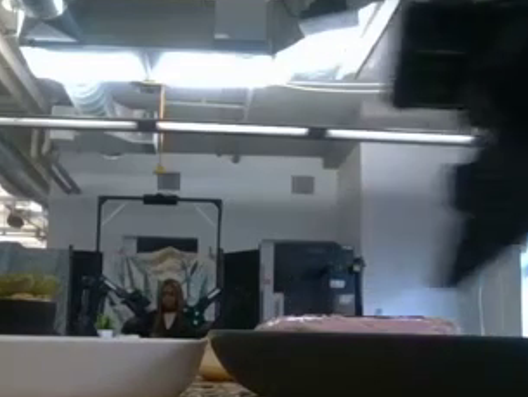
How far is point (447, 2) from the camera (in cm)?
25.9
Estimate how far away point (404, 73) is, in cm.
29.6
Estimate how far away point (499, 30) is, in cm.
26.6
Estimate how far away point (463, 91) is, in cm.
29.9
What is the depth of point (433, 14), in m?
0.266
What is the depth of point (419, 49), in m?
0.276
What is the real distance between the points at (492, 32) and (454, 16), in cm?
2.0
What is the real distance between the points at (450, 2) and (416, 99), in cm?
6.0
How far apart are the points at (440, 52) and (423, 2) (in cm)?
2.6
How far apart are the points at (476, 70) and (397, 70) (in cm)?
3.8
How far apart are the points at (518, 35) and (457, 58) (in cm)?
2.8
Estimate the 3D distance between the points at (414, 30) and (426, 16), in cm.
1.1
